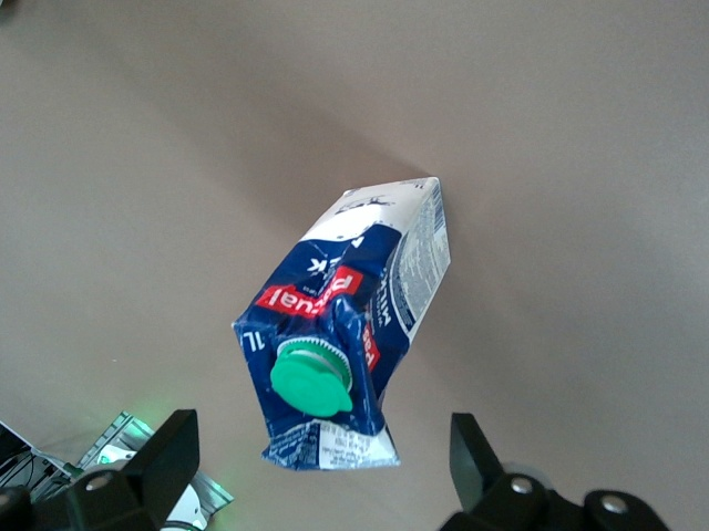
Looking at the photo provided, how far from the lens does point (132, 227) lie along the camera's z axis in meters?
0.413

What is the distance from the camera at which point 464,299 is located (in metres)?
0.347

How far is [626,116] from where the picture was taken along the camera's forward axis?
0.259m

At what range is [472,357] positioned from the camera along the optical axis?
371 mm

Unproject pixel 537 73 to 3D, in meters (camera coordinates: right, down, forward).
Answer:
(0.111, -0.120, 0.262)

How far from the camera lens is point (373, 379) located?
20.7 centimetres

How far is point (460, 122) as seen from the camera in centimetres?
28.7

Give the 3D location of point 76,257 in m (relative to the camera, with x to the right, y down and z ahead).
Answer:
(-0.300, -0.011, 0.455)

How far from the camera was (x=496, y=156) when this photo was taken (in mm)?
291

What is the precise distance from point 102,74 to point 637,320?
0.462m

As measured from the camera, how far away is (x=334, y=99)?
11.97 inches

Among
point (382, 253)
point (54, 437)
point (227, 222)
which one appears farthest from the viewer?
point (54, 437)

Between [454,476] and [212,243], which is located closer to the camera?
[454,476]

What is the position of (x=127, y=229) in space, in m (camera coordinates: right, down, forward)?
(-0.224, -0.037, 0.417)

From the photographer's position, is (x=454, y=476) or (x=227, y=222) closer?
(x=454, y=476)

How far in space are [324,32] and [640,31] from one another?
18.9 cm

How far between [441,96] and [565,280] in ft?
0.529

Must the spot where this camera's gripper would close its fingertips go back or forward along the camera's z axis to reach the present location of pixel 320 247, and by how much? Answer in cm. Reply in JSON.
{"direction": "forward", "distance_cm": 6.6}

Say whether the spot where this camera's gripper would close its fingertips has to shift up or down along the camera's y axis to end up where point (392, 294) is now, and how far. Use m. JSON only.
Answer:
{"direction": "up", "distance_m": 0.045}

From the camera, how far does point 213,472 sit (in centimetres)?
57.4

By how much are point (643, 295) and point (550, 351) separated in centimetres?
8.0

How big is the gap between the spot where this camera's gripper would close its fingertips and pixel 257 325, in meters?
0.047

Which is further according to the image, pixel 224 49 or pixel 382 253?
pixel 224 49

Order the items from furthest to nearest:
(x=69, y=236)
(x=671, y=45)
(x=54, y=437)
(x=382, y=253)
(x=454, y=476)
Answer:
(x=54, y=437) > (x=69, y=236) > (x=671, y=45) > (x=382, y=253) > (x=454, y=476)

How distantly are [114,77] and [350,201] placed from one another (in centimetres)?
23.5

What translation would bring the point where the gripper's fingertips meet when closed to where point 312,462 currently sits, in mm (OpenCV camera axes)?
(-8, 24, 20)

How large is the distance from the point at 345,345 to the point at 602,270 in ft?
0.757
